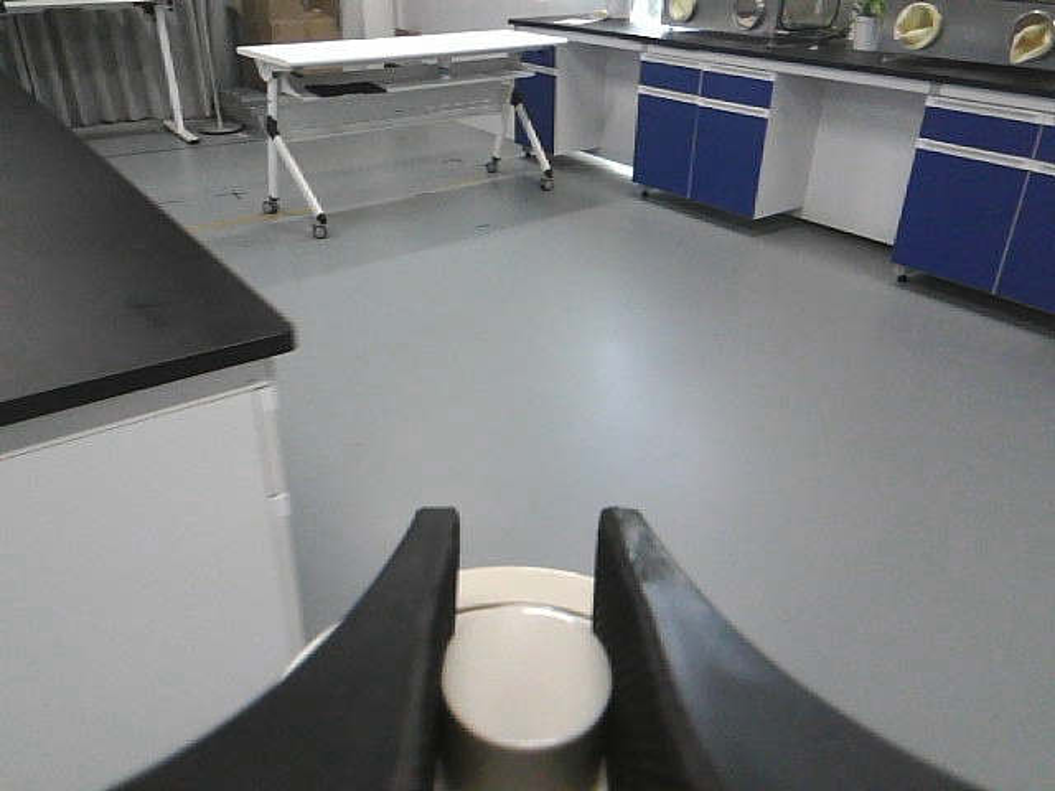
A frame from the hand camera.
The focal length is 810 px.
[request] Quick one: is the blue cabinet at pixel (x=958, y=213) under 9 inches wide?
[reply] No.
